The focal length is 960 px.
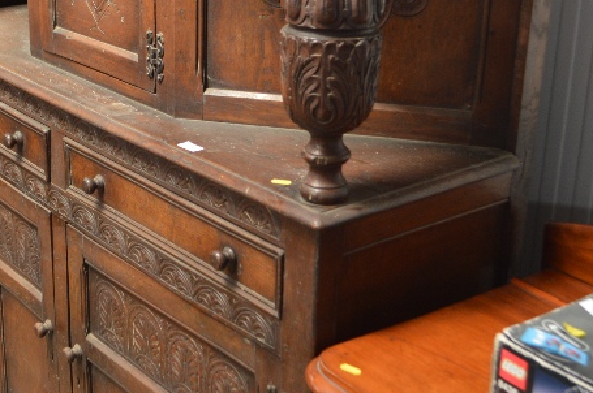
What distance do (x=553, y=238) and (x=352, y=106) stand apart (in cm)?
56

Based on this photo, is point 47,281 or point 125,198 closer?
point 125,198

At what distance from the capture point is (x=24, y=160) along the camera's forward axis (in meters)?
2.03

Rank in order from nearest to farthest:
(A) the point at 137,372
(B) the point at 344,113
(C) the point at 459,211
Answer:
1. (B) the point at 344,113
2. (C) the point at 459,211
3. (A) the point at 137,372

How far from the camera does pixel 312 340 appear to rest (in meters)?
1.43

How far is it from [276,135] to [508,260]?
17.6 inches

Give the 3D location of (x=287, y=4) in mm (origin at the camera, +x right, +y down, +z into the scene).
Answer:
(-12, -257, 1276)

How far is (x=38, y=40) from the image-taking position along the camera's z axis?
81.4 inches

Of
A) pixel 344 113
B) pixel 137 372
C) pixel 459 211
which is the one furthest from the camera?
pixel 137 372

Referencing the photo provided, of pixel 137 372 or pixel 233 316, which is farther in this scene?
pixel 137 372

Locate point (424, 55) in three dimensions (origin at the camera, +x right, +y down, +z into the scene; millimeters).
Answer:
(207, -231, 1579)

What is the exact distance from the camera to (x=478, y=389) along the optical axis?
1324 mm

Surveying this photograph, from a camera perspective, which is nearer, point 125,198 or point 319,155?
point 319,155

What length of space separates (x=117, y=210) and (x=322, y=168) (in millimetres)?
550

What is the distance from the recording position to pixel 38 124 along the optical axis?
194 centimetres

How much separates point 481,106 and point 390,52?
6.7 inches

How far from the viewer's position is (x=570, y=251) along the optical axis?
166cm

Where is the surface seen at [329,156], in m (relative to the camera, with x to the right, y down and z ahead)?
(0.04, -0.06, 1.36)

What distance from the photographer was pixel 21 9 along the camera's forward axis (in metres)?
2.56

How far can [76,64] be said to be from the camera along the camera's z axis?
1962 millimetres

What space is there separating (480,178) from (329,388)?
0.43 metres

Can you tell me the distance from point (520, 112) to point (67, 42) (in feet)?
3.10

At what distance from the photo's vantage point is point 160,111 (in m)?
1.76
